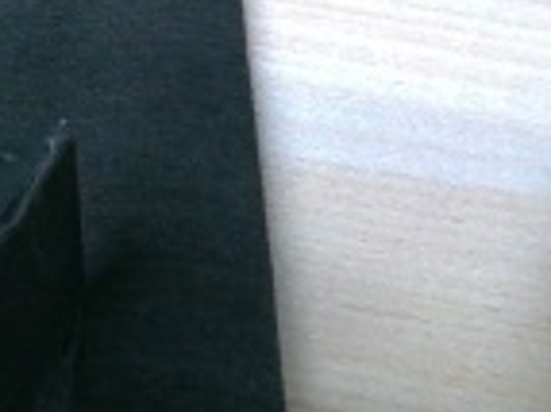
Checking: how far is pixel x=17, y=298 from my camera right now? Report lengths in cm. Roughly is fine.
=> approx. 8 cm
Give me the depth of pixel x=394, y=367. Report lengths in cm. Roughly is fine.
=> approx. 11 cm
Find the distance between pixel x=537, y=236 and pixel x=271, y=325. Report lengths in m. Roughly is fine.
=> approx. 0.04 m
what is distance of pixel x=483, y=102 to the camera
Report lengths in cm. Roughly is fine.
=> approx. 12 cm
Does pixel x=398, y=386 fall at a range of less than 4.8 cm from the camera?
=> no
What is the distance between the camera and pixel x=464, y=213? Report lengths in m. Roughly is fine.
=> approx. 0.12 m
